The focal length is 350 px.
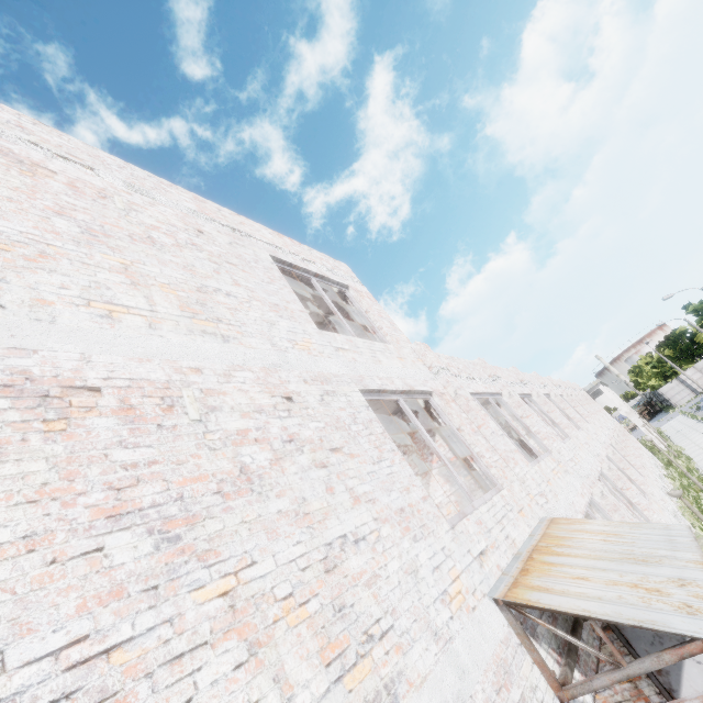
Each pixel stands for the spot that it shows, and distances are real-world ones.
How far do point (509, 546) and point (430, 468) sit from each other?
9.43ft

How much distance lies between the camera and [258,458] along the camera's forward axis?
10.4 ft

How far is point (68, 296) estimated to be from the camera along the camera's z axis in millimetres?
3121

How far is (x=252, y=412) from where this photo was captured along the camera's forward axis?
3.53 metres

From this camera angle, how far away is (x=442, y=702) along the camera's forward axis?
2605 mm

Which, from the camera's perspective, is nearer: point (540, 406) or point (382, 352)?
point (382, 352)

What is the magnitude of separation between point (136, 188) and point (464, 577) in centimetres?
691

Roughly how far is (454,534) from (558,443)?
7.83 m

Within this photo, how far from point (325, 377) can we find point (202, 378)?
1868 mm

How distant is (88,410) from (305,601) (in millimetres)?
2063

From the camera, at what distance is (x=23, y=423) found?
7.18 feet

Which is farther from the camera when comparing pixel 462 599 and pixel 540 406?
pixel 540 406

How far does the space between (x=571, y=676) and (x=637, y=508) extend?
473 inches

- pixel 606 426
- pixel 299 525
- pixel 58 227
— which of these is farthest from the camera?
pixel 606 426

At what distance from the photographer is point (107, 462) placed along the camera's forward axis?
2330 mm

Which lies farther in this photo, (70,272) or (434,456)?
(434,456)

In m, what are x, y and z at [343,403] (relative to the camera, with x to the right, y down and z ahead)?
(-0.11, 0.70, 4.73)

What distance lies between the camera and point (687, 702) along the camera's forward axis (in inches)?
118

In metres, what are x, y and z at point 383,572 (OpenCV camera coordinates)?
(0.29, 1.97, 3.13)

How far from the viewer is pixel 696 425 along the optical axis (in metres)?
34.6

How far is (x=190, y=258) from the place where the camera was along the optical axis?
494 cm

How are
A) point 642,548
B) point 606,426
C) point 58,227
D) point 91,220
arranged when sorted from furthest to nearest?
1. point 606,426
2. point 642,548
3. point 91,220
4. point 58,227

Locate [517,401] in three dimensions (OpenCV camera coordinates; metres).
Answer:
(5.26, 1.58, 11.10)
